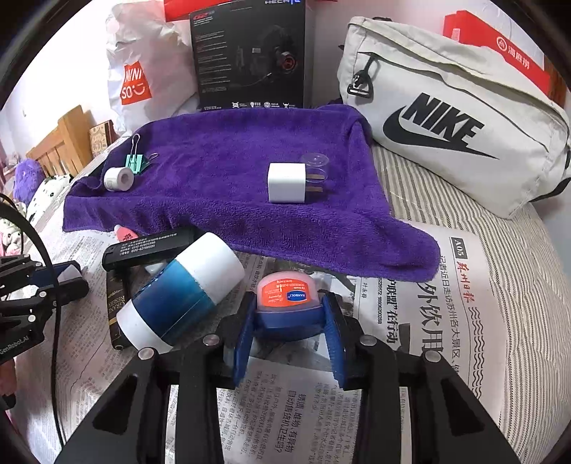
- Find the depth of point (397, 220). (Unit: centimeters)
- 11.4 cm
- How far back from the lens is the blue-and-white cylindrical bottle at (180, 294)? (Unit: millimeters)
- 98 mm
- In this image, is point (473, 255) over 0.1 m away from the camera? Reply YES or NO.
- YES
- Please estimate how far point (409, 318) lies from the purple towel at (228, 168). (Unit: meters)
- 0.212 m
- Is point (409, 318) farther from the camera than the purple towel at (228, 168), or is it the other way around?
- the purple towel at (228, 168)
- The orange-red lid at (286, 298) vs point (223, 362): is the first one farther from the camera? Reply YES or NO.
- YES
